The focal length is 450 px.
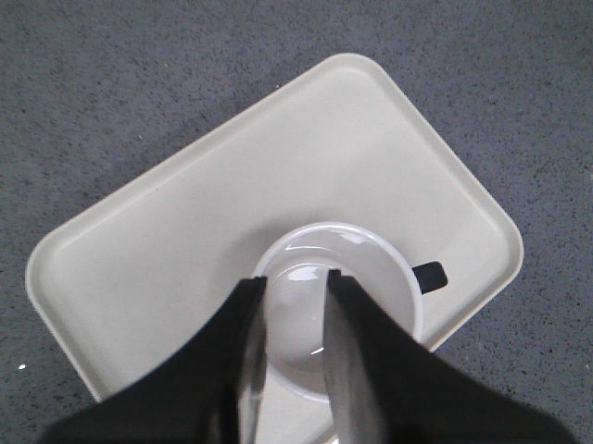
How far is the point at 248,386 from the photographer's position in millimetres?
87

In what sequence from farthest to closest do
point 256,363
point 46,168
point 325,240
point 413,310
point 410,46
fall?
1. point 410,46
2. point 46,168
3. point 325,240
4. point 413,310
5. point 256,363

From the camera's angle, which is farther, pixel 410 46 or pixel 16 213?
pixel 410 46

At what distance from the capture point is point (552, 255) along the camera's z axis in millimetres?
357

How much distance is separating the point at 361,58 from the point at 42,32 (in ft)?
0.83

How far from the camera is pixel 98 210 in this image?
12.50 inches

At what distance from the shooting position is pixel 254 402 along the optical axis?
95 millimetres

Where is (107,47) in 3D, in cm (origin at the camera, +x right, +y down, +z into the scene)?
(-15.0, -12.3, 36.4)

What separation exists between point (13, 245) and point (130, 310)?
0.09 meters

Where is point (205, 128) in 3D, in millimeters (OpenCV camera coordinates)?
(-72, -57, 354)

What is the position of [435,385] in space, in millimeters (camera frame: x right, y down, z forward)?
(21, 28, 69)

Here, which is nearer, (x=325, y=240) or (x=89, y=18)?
(x=325, y=240)

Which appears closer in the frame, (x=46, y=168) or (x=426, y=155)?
(x=46, y=168)

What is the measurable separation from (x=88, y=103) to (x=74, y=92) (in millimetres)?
14

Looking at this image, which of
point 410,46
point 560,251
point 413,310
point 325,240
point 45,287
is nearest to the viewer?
point 413,310

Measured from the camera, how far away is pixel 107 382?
29.5 centimetres

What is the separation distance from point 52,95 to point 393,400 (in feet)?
1.19

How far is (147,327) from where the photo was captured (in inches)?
12.12

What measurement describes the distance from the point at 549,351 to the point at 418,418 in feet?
1.10

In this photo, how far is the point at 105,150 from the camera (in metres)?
0.34

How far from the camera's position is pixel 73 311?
1.001ft

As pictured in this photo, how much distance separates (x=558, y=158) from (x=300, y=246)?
0.824 ft

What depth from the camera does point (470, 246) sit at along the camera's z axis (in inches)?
13.75
